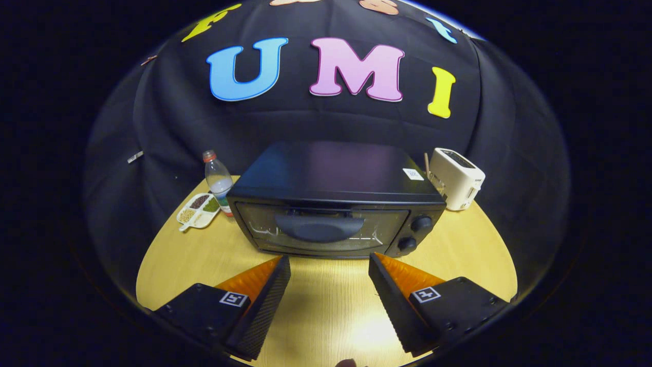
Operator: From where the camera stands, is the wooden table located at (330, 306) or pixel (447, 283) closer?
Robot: pixel (447, 283)
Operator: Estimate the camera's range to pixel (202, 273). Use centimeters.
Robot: 23
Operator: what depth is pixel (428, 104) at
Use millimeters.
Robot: 585
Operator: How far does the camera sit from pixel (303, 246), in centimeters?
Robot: 26
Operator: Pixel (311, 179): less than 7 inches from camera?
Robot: No.
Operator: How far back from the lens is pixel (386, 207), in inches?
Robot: 8
